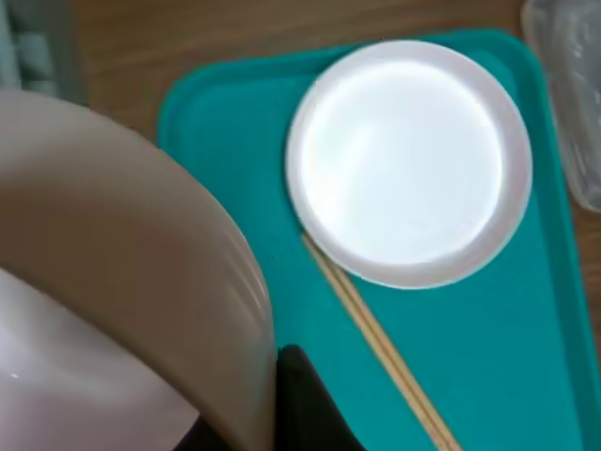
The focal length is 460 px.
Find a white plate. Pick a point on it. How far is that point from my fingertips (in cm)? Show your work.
Where the fingertips would meet: at (266, 364), depth ~ 9.5 cm
White plate: at (410, 156), depth ~ 36.0 cm
Ahead = object depth - fingertip depth = 36.0 - 9.5 = 26.5 cm
Right of the fingertips ~ 10.9 cm
Down from the fingertips ~ -6.9 cm
Total distance = sqrt(ahead**2 + right**2 + down**2) = sqrt(26.5**2 + 10.9**2 + (-6.9)**2) = 29.5 cm
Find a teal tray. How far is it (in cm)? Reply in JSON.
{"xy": [489, 333], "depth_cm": 36.0}
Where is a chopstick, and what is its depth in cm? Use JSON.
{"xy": [376, 336], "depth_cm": 35.4}
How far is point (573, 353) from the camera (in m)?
0.358
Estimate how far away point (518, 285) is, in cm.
36.4
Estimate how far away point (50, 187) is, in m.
0.053
